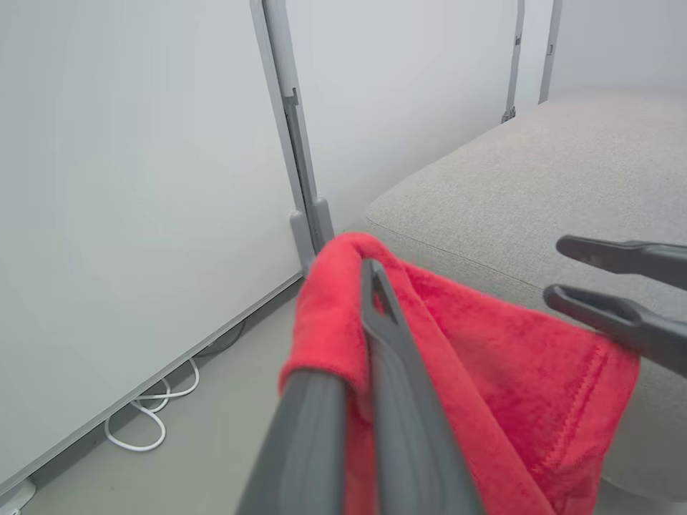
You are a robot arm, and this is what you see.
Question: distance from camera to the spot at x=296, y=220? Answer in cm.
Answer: Approx. 84.0 cm.

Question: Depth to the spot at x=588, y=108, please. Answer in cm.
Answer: Approx. 78.8 cm.

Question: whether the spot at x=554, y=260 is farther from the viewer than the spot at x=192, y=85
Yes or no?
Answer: No.

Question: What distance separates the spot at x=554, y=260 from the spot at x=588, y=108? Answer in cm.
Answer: Approx. 64.2 cm.

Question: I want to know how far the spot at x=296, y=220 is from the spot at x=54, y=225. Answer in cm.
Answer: Approx. 45.0 cm.

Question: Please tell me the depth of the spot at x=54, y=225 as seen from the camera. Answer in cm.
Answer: Approx. 51.4 cm.

